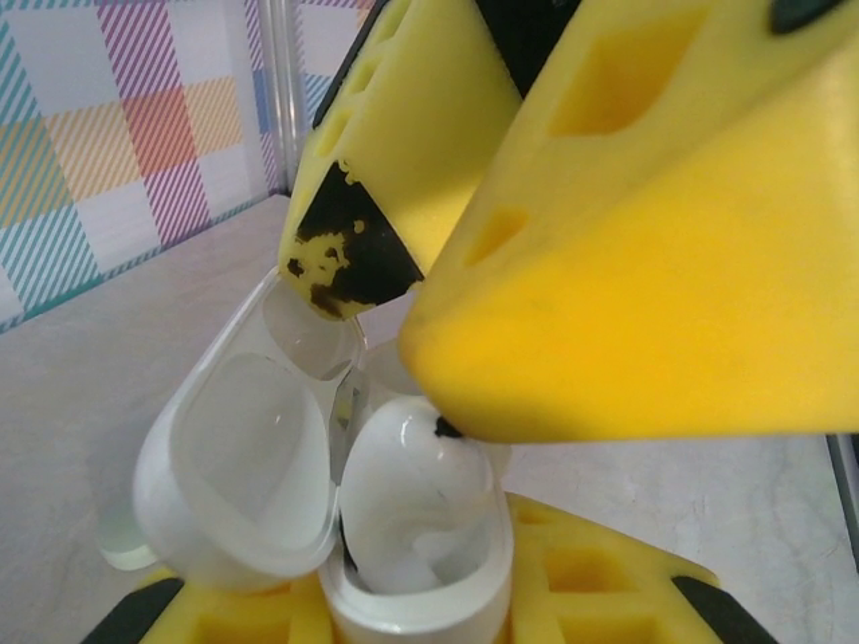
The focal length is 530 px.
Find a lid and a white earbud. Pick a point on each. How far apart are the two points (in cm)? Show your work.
Lid: at (246, 450), depth ≈ 5.4 cm
White earbud: at (419, 479), depth ≈ 5.4 cm
Gap across the image ≈ 1.8 cm
Depth gap = 5.4 - 5.4 = 0.0 cm
Total distance = √(gap across the image² + depth gap²) = √(1.8² + 0.0²) = 1.8 cm
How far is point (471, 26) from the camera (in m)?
0.089
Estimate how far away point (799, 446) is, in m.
0.424
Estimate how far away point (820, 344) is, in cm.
3.4
